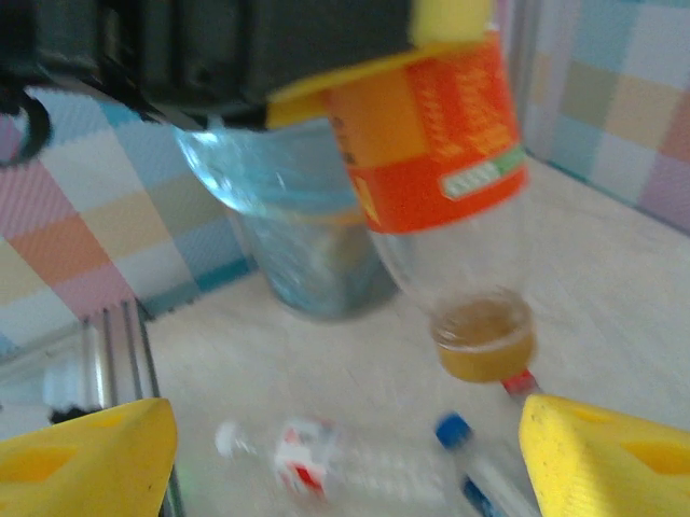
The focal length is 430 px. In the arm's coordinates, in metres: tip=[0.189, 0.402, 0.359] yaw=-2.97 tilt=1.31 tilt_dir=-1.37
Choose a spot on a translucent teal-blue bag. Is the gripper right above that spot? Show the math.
Translucent teal-blue bag: at (306, 263)
Going straight down, the gripper lands: below the image
Error right in the image ≈ -0.066 m
Error up in the image ≈ 0.300 m
Image right, in the arm's axes = (cos(yaw), sin(yaw)) = (cos(-2.97), sin(-2.97)) = (-0.985, -0.171)
Image up, in the arm's axes = (-sin(yaw), cos(yaw)) = (0.171, -0.985)
Move = error right · image right + error up · image up = -0.066 · (-0.985, -0.171) + 0.300 · (0.171, -0.985) = (0.116, -0.284) m
Target = tip + move = (0.189, 0.402) + (0.116, -0.284) = (0.305, 0.118) m
Length of the move = √(0.116² + (-0.284)²) = 0.307 m
Lined up (within 0.02 m)? 0.307 ≥ 0.02, so no
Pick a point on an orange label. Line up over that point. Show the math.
Orange label: at (431, 140)
Going straight down, the gripper lands: below the image
Error right in the image ≈ 0.029 m
Error up in the image ≈ 0.066 m
Image right, in the arm's axes = (cos(yaw), sin(yaw)) = (cos(-2.97), sin(-2.97)) = (-0.985, -0.171)
Image up, in the arm's axes = (-sin(yaw), cos(yaw)) = (0.171, -0.985)
Move = error right · image right + error up · image up = 0.029 · (-0.985, -0.171) + 0.066 · (0.171, -0.985) = (-0.017, -0.070) m
Target = tip + move = (0.189, 0.402) + (-0.017, -0.070) = (0.172, 0.332) m
Length of the move = √((-0.017)² + (-0.070)²) = 0.072 m
Lined up before moving (within 0.02 m)? 0.072 ≥ 0.02, so no
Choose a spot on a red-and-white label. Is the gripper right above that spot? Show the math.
Red-and-white label: at (306, 469)
Going straight down, the gripper lands: below the image
Error right in the image ≈ -0.068 m
Error up in the image ≈ 0.109 m
Image right, in the arm's axes = (cos(yaw), sin(yaw)) = (cos(-2.97), sin(-2.97)) = (-0.985, -0.171)
Image up, in the arm's axes = (-sin(yaw), cos(yaw)) = (0.171, -0.985)
Move = error right · image right + error up · image up = -0.068 · (-0.985, -0.171) + 0.109 · (0.171, -0.985) = (0.086, -0.096) m
Target = tip + move = (0.189, 0.402) + (0.086, -0.096) = (0.275, 0.306) m
Length of the move = √(0.086² + (-0.096)²) = 0.129 m
Lined up (within 0.02 m)? 0.129 ≥ 0.02, so no
